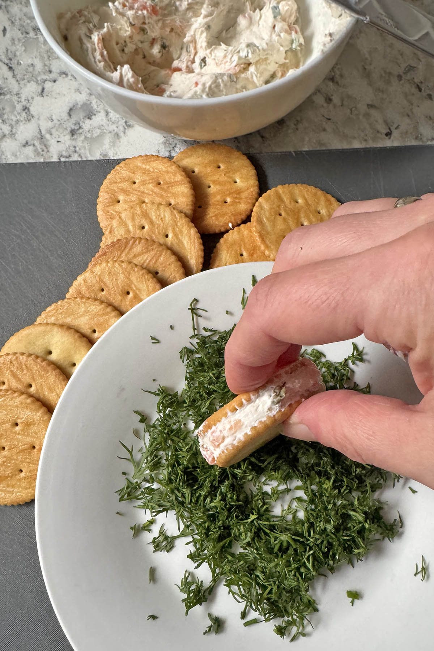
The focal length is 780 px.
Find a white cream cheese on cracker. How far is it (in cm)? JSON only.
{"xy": [260, 409], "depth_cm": 29.3}
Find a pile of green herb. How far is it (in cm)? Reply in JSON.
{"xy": [253, 497], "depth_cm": 31.2}
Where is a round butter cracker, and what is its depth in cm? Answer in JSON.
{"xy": [159, 232], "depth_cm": 35.6}
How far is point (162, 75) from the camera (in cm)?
35.1
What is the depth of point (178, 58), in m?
0.359
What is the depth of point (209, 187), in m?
0.373
